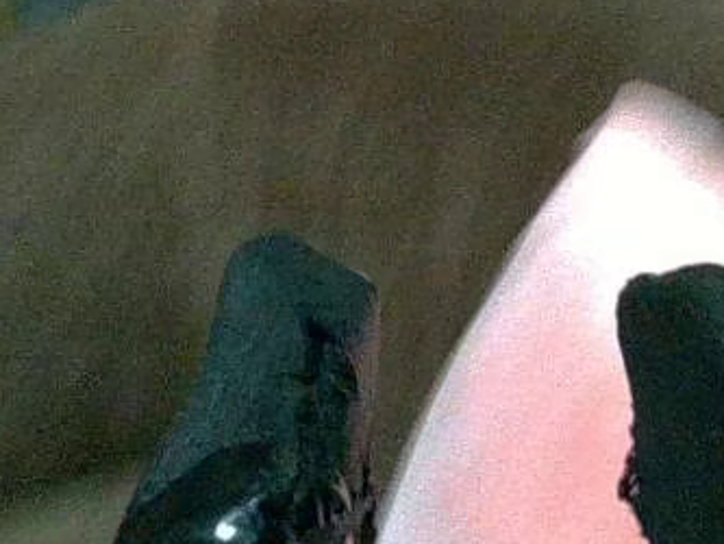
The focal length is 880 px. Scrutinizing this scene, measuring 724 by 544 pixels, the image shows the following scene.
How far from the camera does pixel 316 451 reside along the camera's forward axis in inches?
2.68

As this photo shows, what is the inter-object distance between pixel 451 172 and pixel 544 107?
0.223 ft

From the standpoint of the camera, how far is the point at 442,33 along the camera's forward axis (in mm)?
495

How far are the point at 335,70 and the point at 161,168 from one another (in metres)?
0.144

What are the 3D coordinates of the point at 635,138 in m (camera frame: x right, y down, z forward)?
(0.105, -0.051, 0.329)

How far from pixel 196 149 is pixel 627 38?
0.295 m

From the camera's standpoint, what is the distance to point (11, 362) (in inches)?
25.31

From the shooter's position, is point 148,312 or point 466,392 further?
point 148,312

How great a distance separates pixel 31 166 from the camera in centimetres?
60.6

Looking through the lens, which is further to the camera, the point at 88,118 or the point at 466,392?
the point at 88,118

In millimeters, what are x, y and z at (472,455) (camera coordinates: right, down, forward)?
(39, 62, 305)

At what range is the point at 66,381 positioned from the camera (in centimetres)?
66.0

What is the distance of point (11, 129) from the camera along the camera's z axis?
60.3cm

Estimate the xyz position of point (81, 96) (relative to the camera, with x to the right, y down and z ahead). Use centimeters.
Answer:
(-18.6, -11.8, 60.2)

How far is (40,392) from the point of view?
65.8 cm

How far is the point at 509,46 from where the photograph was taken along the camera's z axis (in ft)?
1.539

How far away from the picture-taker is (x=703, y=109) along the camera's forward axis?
15.59 inches

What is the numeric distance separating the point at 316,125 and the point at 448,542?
312 mm

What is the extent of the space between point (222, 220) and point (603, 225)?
343 millimetres

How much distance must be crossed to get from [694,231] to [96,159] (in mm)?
438
